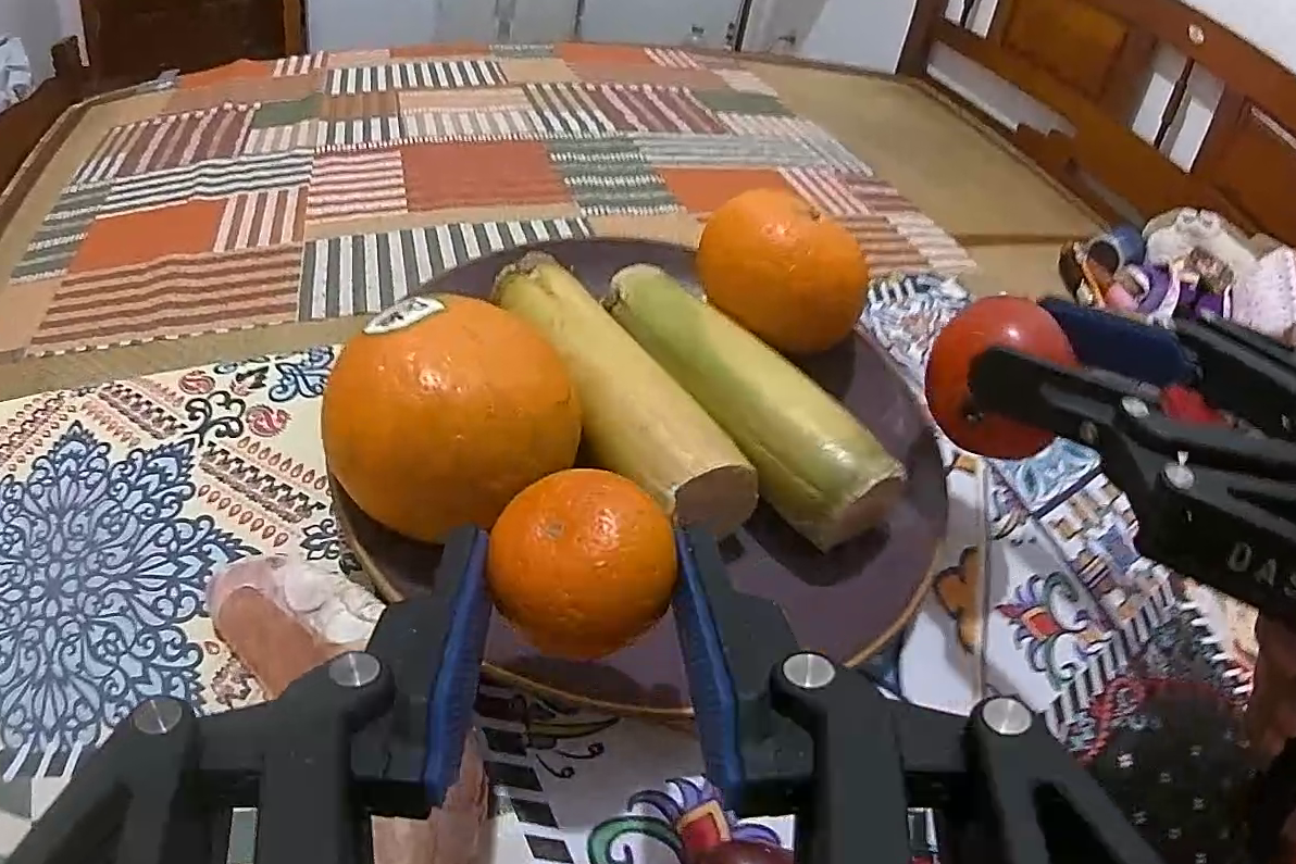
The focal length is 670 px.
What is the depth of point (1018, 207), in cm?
96.4
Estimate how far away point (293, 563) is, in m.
0.157
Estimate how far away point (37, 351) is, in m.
0.461
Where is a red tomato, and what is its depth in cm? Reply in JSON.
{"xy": [1016, 324], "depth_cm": 16.1}
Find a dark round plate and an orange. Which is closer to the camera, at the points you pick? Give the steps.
Dark round plate: pixel (846, 598), depth: about 16.8 cm
Orange: pixel (581, 554), depth: about 10.3 cm
Comparison: 10.3 < 16.8
Closer to the camera: orange
